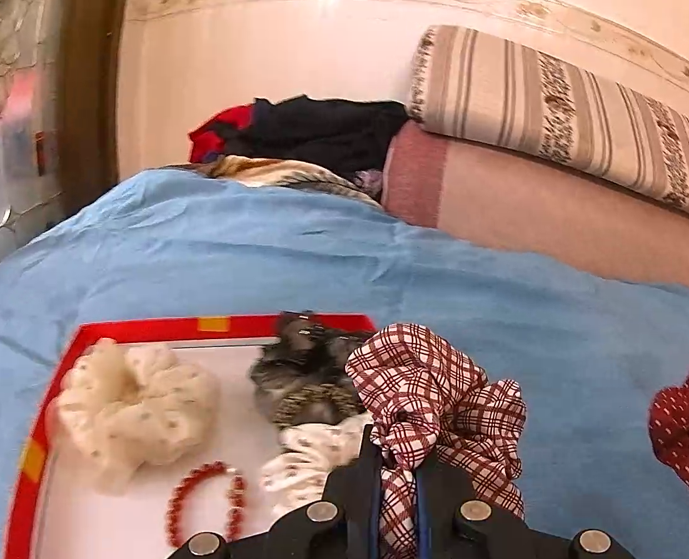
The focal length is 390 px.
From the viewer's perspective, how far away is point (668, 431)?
13.6 centimetres

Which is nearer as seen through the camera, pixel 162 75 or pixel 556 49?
pixel 556 49

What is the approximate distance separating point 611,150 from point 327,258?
0.547 metres

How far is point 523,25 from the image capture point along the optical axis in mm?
731

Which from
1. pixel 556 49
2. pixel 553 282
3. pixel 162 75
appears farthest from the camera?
pixel 162 75

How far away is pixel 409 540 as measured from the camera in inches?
3.21

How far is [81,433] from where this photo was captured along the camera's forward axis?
0.191 m

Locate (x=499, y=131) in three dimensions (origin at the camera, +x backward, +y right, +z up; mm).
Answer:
(-598, 258, 267)

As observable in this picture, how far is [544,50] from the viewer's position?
74.4 centimetres

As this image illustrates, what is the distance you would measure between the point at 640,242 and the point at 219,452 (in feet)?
2.632

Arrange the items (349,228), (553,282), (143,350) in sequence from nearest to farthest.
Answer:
(143,350), (553,282), (349,228)

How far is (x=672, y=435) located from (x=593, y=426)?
0.513 ft

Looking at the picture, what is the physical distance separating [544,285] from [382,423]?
48.9 centimetres

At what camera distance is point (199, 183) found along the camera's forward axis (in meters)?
0.670

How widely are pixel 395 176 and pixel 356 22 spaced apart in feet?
1.583

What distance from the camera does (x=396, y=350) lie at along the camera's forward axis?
122mm

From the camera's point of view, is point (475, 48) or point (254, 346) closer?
point (254, 346)

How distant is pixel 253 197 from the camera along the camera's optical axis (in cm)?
64.3

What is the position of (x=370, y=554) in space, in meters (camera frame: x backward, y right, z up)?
(-0.064, 0.004, -0.056)

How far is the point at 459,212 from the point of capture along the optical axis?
0.680 metres

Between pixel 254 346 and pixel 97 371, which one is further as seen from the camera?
pixel 254 346

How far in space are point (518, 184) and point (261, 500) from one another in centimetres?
65.8

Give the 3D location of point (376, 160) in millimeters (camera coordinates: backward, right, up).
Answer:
(-772, 61, 249)
